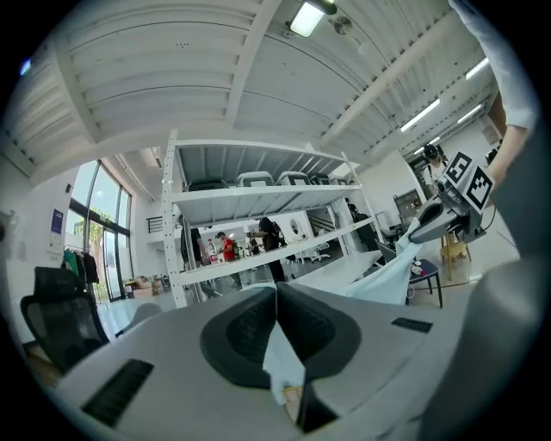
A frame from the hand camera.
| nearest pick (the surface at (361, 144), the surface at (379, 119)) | surface at (379, 119) |
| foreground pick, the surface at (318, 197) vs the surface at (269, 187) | surface at (269, 187) |
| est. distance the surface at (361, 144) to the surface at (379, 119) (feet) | 3 |
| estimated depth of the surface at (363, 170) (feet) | 15 |
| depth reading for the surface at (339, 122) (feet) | 7 |
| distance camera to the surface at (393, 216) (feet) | 12 |
